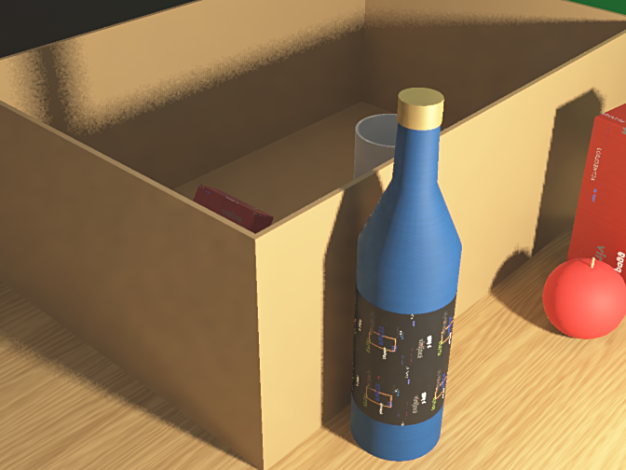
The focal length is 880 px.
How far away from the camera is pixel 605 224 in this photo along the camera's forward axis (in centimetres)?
83.7

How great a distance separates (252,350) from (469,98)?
0.63 metres

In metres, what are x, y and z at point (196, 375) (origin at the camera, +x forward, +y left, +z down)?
(0.708, 0.094, 0.113)

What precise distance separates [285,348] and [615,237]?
1.211 feet

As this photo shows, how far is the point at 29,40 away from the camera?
119.5cm

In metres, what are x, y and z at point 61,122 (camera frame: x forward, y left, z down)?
(0.911, 0.258, -0.115)

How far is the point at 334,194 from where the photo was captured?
2.058 feet

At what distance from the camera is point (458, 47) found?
1.13 m

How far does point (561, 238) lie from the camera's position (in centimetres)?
98.5

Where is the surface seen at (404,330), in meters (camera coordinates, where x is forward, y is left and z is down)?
(0.633, -0.066, 0.069)

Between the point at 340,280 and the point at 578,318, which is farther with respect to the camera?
the point at 578,318

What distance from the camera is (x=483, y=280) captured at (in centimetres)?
87.9

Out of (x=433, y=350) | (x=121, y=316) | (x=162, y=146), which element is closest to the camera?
(x=433, y=350)

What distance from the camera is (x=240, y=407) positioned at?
0.68 meters

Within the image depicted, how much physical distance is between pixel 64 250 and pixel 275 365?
245mm

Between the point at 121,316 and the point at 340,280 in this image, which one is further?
the point at 121,316

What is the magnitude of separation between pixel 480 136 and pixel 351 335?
0.21 meters

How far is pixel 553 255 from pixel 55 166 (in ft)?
1.75

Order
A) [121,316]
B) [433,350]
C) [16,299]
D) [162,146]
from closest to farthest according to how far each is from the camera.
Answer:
[433,350] < [121,316] < [16,299] < [162,146]

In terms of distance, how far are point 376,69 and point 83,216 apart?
0.62m

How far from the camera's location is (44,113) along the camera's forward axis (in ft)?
2.92

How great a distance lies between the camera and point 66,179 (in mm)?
724
